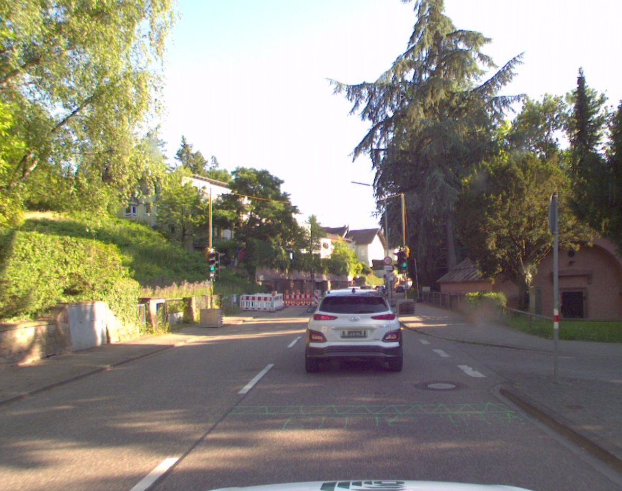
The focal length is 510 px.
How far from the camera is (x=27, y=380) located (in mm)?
9875

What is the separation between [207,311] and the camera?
22532 mm

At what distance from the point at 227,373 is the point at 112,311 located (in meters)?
7.98

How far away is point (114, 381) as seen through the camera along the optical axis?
32.0 ft

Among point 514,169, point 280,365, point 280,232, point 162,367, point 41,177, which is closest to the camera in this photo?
point 280,365

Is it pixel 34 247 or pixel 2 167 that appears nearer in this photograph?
pixel 2 167

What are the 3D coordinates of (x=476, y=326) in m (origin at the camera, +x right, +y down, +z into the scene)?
(6.00, 2.90, 17.80)

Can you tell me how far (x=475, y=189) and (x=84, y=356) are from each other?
1569cm

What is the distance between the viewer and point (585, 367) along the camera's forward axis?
30.5 feet

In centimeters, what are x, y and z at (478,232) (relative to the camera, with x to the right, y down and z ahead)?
(681, -51, 2019)

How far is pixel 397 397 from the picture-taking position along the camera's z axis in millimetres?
7105

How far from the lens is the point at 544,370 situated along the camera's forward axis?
897 cm

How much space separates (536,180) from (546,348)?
9143mm

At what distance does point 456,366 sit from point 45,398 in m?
7.22

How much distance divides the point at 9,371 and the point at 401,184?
3287 cm

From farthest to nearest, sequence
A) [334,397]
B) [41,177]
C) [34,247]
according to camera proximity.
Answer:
[41,177]
[34,247]
[334,397]

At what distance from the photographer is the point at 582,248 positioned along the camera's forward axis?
24.9m

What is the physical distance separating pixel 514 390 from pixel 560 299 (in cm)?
2035

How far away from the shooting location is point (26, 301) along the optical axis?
41.8ft

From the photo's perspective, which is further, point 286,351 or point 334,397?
point 286,351

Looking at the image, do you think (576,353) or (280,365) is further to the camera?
(576,353)

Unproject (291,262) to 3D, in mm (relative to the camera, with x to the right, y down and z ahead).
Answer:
(-1981, 2117, 63500)

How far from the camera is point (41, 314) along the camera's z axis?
43.1 feet
